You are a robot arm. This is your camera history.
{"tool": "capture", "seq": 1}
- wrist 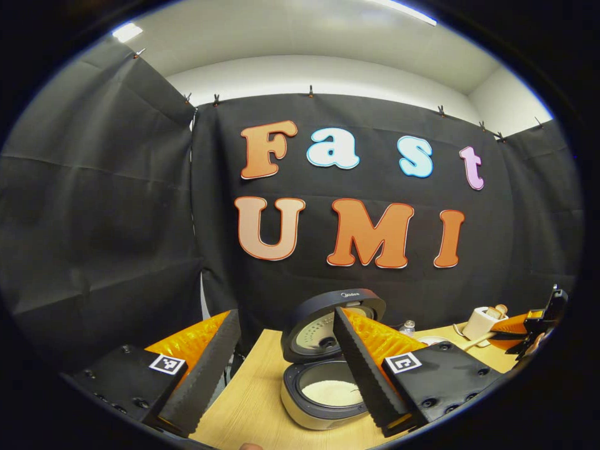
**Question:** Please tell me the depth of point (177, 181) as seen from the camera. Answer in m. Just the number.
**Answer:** 0.792

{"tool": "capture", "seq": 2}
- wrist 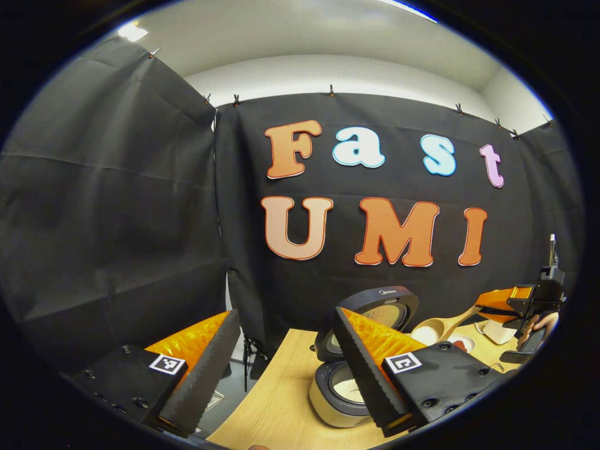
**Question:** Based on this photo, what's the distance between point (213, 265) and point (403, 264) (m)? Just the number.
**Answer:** 0.853

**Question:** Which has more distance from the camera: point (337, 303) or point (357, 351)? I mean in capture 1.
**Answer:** point (337, 303)

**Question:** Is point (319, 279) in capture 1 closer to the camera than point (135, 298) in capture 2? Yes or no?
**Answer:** No.

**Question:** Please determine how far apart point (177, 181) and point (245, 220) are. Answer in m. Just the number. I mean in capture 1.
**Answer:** 0.399

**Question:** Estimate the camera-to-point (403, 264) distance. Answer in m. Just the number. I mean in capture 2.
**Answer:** 0.777

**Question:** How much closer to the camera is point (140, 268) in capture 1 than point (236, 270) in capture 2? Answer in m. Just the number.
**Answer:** 0.450

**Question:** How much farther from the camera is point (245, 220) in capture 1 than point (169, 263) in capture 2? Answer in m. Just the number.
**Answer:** 0.304

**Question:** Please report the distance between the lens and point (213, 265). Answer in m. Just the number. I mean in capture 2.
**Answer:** 0.833

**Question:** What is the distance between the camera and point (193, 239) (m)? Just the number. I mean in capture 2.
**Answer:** 0.746

